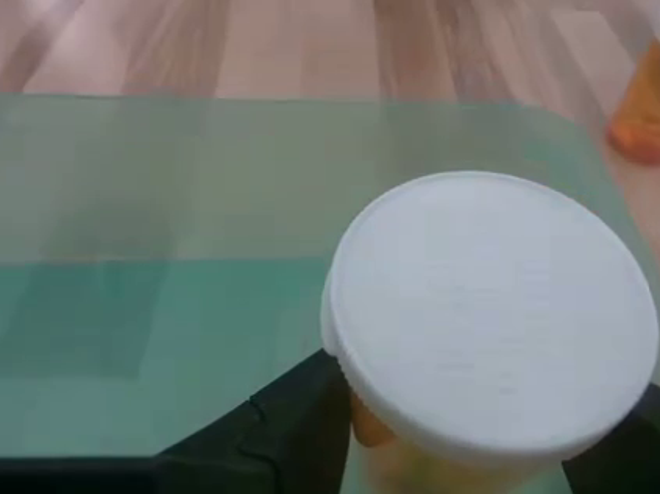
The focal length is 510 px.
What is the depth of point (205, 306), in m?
0.18
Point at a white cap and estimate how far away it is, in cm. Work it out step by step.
Pixel: (490, 331)
Edge pixels: (331, 266), (650, 373)
Apparent span = sqrt((650 - 331)^2 + (373 - 266)^2) = 336 px
Actual span ≈ 4.9 cm
Distance from the camera = focal length * actual span / apparent span = 510 * 4.9 / 336 = 7.4 cm
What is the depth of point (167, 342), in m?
0.17
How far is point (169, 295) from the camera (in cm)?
18.5
